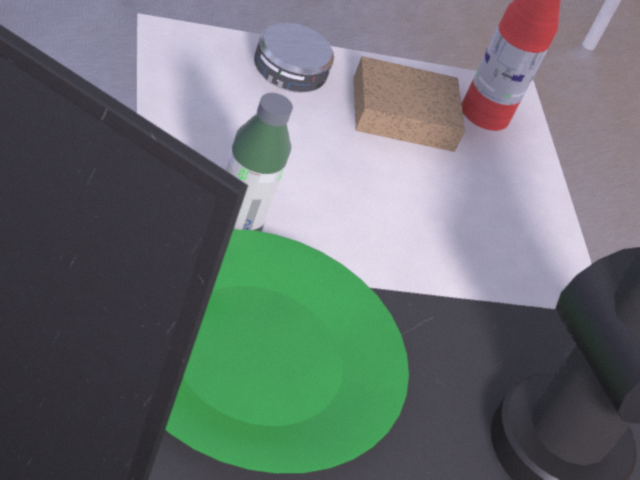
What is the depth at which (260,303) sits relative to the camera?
3.817ft

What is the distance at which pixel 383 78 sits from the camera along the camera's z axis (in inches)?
55.12

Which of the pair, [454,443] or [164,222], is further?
[454,443]

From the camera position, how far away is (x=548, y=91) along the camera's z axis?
2.605 meters

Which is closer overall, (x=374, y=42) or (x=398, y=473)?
(x=398, y=473)

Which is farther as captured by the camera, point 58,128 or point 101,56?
point 101,56

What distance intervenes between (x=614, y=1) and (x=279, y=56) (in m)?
1.485

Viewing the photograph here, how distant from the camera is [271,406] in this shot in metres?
1.087

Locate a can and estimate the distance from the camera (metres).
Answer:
(293,57), 1.376 metres

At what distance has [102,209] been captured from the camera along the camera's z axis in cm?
58.7

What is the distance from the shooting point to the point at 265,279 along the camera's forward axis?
3.877 ft

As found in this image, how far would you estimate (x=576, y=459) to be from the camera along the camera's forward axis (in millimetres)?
1095

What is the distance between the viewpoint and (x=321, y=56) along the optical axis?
1391 millimetres

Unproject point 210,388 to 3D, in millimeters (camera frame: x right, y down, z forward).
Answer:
(-93, 126, 1082)

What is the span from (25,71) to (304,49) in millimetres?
846

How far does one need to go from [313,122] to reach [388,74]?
4.27 inches

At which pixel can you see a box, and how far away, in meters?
(408, 104), 1.381 meters

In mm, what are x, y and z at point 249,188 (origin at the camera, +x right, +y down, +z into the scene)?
(-65, -47, 1166)

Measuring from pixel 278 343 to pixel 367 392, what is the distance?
91 millimetres
